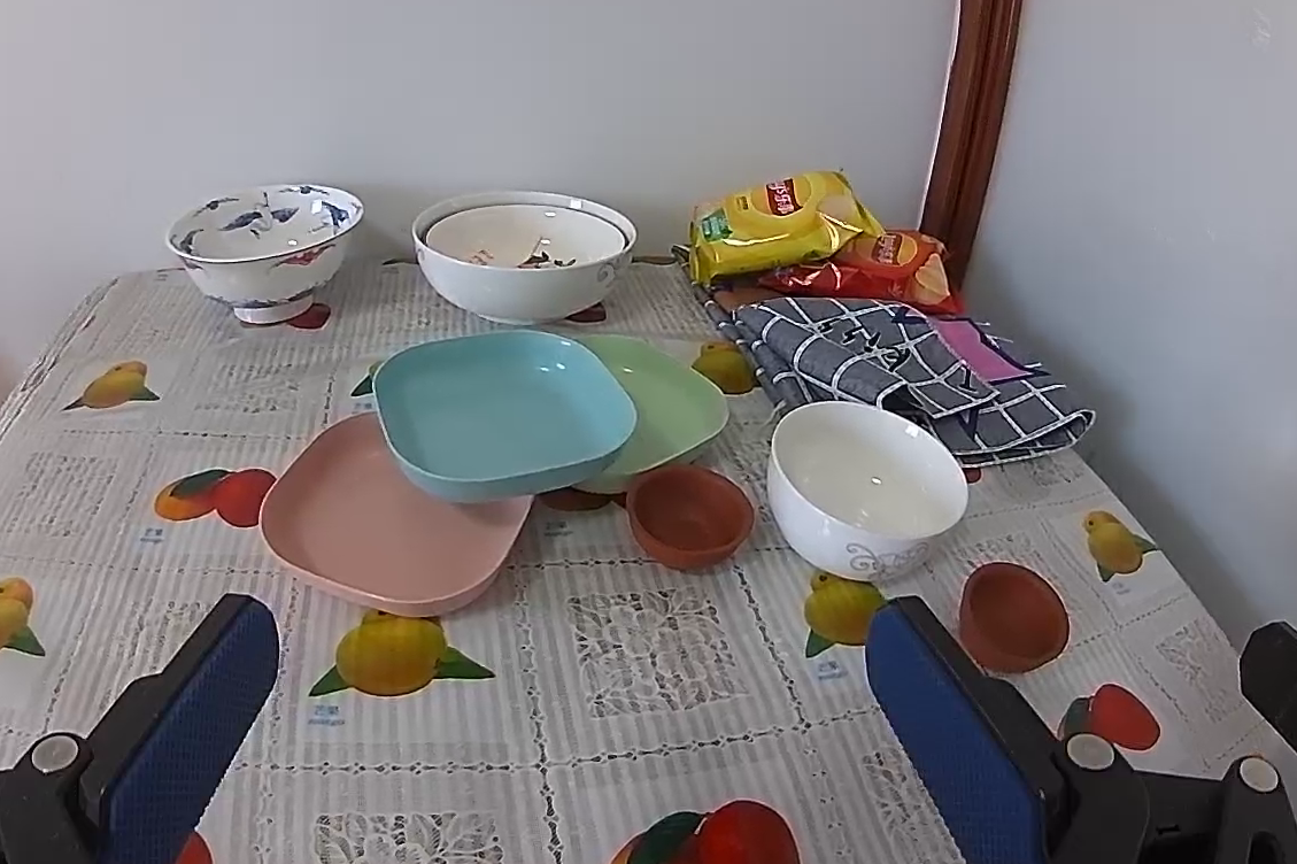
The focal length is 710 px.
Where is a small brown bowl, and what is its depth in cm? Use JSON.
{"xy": [691, 516], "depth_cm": 40.3}
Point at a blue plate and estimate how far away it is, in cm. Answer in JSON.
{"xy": [493, 413], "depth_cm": 43.4}
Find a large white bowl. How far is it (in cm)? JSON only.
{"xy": [518, 293], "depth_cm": 54.5}
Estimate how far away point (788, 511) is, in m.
0.364
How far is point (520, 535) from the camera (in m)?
0.396
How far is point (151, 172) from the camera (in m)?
0.611
